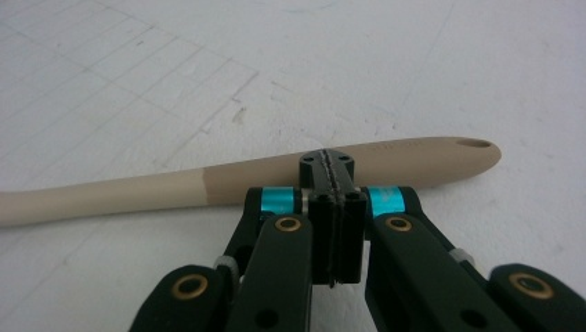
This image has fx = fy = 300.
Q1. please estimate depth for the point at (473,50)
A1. 18.6 centimetres

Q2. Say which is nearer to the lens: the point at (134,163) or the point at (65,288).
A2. the point at (65,288)

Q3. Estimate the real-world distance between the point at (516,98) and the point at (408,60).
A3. 6.1 centimetres

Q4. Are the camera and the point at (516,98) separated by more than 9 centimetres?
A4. yep

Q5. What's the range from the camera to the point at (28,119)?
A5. 13.9 centimetres

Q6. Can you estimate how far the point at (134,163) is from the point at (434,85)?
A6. 15.7 centimetres

